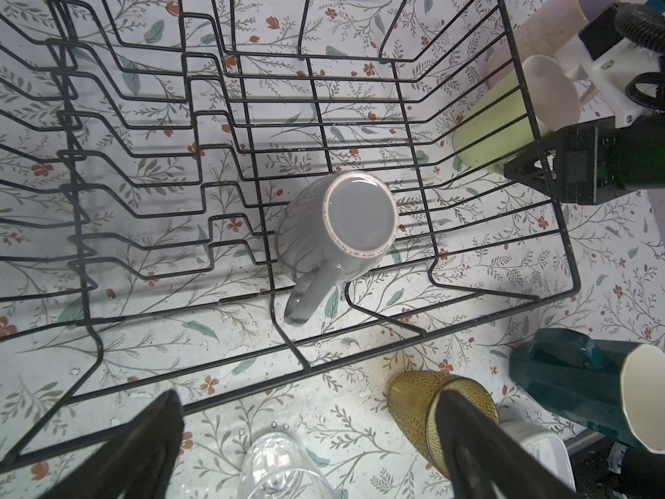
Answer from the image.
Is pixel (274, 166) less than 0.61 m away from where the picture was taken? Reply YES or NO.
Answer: YES
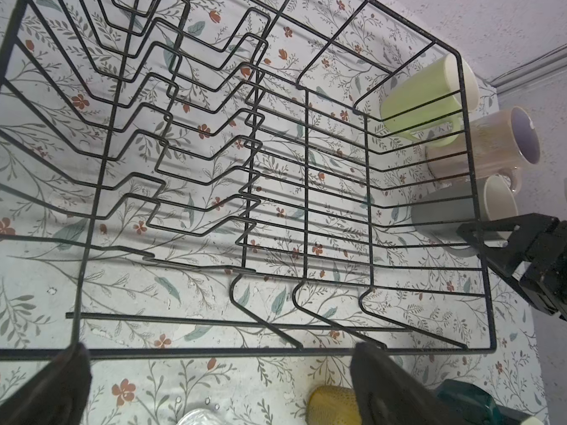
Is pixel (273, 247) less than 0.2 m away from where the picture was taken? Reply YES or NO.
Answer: NO
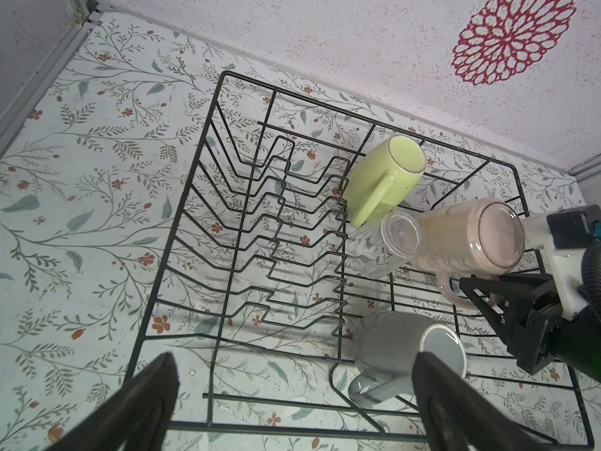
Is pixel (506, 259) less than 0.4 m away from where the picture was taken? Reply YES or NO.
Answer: YES
